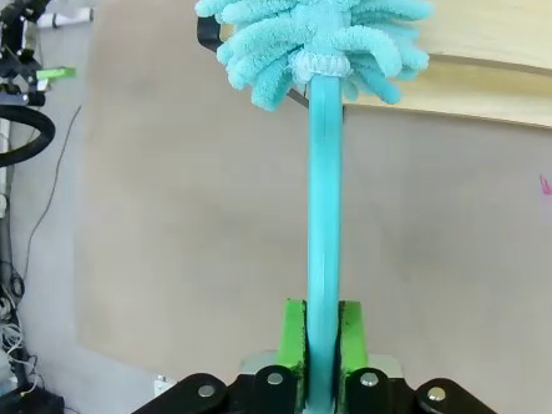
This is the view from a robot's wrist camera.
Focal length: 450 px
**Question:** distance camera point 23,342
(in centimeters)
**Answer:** 194.9

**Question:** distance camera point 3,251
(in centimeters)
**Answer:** 192.0

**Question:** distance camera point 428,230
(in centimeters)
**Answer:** 51.1

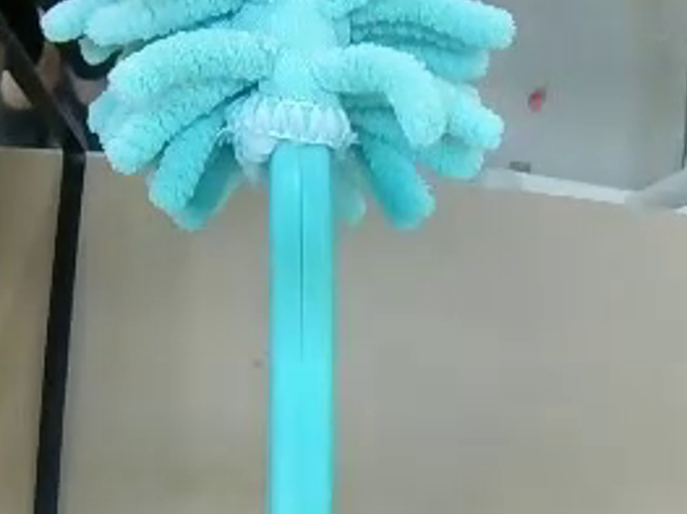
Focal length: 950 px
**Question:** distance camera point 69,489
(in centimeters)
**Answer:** 43.0

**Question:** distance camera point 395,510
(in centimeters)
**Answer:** 42.5

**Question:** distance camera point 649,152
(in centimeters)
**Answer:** 134.7

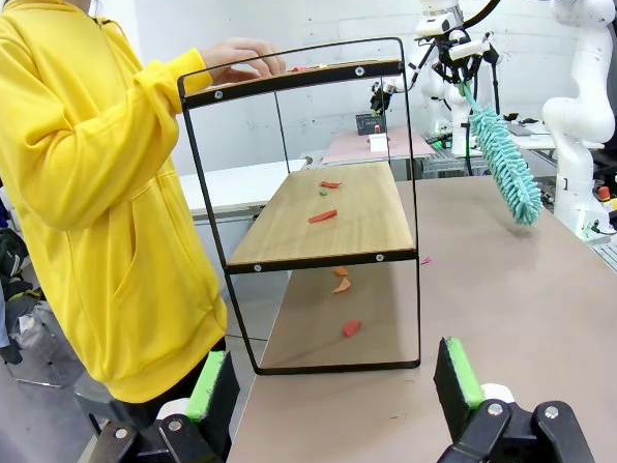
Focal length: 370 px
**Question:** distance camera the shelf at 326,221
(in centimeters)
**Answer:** 46.5

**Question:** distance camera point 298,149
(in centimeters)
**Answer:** 356.2

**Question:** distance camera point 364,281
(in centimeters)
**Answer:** 62.2

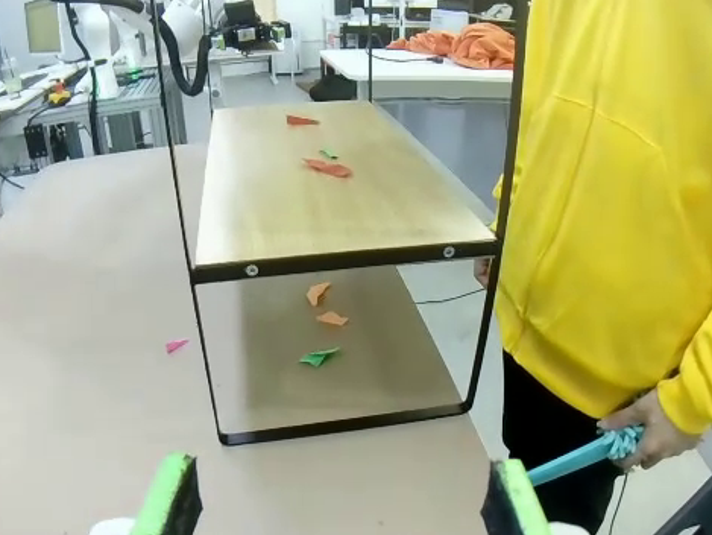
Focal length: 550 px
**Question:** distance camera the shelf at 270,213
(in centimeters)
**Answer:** 38.5

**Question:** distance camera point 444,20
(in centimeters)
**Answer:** 215.9

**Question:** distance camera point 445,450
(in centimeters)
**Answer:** 38.3

